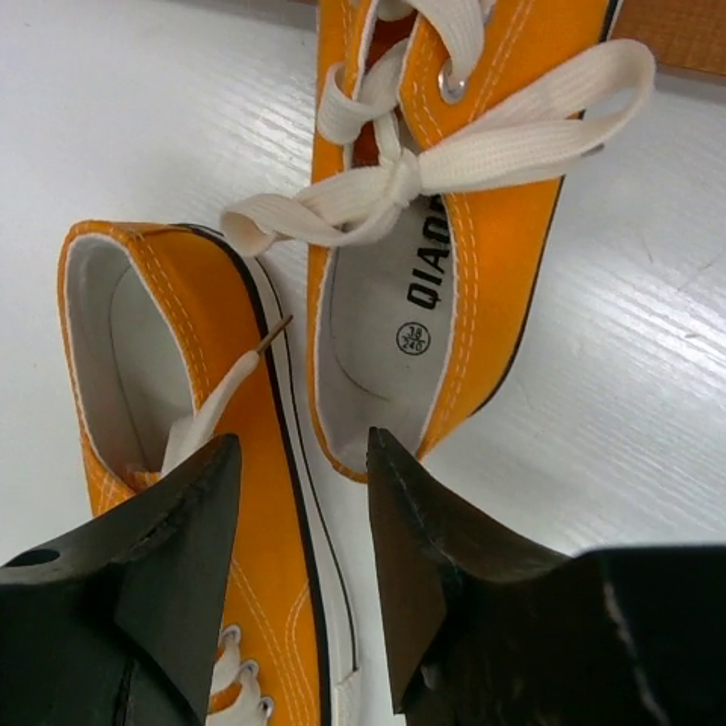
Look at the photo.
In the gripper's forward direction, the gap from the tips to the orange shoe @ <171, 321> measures 4 cm.
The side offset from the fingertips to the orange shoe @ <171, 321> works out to 4 cm to the left.
